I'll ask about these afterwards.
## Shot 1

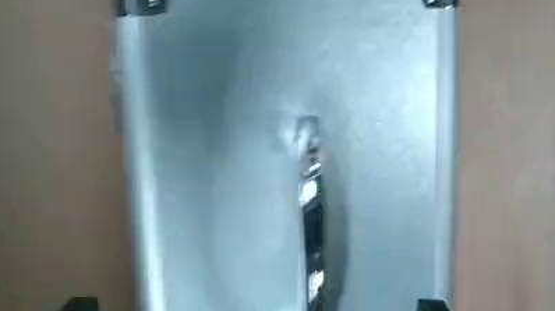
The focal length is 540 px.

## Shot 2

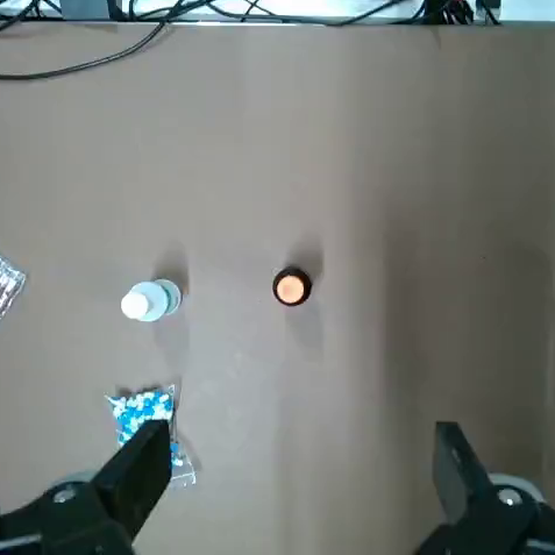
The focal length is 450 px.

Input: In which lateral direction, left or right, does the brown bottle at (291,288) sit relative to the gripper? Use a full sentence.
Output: With respect to the fingers, the brown bottle at (291,288) is located on the left.
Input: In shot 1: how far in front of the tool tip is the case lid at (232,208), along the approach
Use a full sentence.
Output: Depth-wise, along the approach, the case lid at (232,208) lies in front of the fingers by 8.7 cm.
